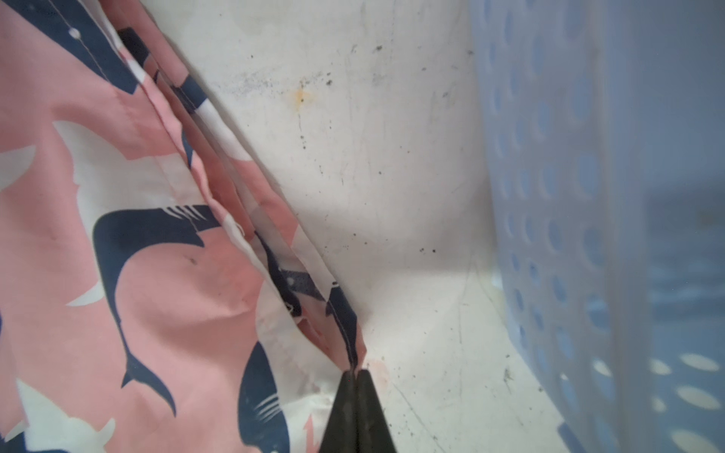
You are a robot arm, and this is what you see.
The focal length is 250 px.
What is the depth value of point (351, 151) (centimeters)? Digits only.
12.8

What is the depth value of point (289, 66) (centimeters)? Digits only.
12.7

What is the depth value of point (358, 136) (centimeters)? Digits only.
12.7

What is the depth value of point (361, 250) (centimeters)? Digits only.
13.4

What is the depth value of point (462, 107) (centimeters)? Digits only.
11.8

What is the depth value of point (60, 380) (centimeters)? Digits only.
12.3

please estimate depth for point (470, 295)
[centimeters] Digits only.
12.8

Could you tell me how far apart point (470, 295) and point (462, 107) really are (centimeters)? Digits only.
8.5

